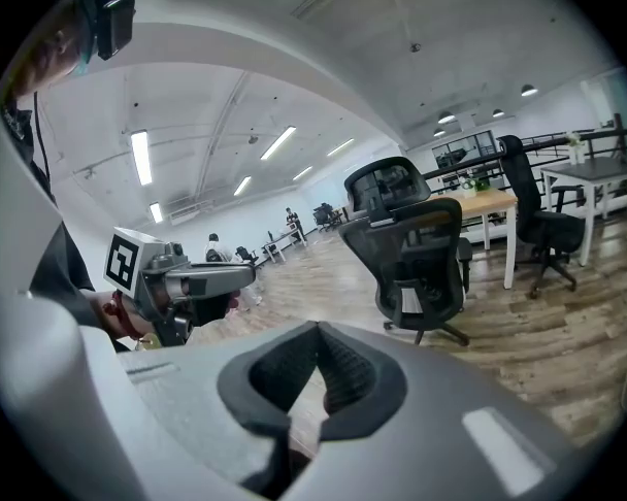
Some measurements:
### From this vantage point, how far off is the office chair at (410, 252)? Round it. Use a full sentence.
The distance from the camera to the office chair at (410, 252) is 0.6 m.

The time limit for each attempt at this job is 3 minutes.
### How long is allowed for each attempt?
Each attempt is allowed 3 minutes.

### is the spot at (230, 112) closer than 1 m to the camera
No

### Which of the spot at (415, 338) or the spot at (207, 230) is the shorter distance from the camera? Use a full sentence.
Looking at the spot at (415, 338) and the spot at (207, 230), what sits nearer the lens is the spot at (415, 338).

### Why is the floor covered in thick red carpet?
It isn't; the floor has a wood-plank look.

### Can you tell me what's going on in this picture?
A gripper's jaws fill the foreground of a fisheye view of a bright open office with desks, chairs and a few people, while someone on the left holds another device bearing a square marker.

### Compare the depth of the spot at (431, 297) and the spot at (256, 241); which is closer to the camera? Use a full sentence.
Comparing the spot at (431, 297) with the spot at (256, 241), the nearer to the camera is the spot at (431, 297).

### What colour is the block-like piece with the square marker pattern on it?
White with a black pattern

